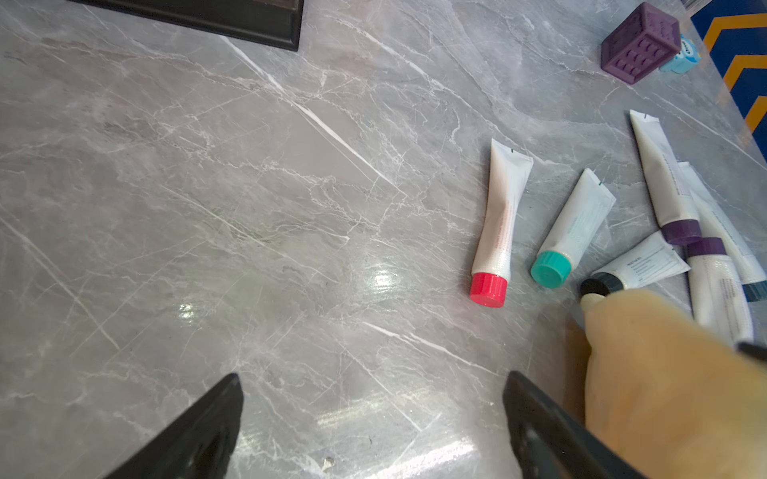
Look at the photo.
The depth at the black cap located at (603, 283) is 24.9 centimeters.
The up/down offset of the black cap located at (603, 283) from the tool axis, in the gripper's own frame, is 6.2 centimeters down.
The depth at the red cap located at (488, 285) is 21.6 centimeters.
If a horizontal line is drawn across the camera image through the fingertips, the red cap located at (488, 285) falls above it.
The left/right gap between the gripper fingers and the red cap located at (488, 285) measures 9.0 centimeters to the right.
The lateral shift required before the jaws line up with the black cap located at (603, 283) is 21.0 centimeters to the right.
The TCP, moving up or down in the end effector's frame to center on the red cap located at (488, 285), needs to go 4.3 centimeters down.
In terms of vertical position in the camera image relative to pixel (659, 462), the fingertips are further up.
